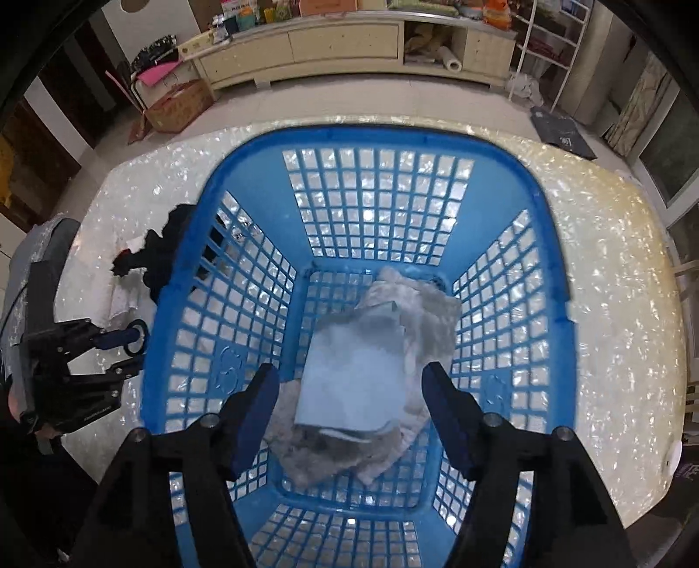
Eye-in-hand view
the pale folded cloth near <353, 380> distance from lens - 16.2 centimeters
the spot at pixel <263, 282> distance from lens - 18.3 centimeters
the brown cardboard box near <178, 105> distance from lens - 97.2 centimeters
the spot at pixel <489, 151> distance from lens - 11.6 centimeters
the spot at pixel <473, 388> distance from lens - 15.6 centimeters
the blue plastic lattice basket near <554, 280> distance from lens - 9.1 centimeters
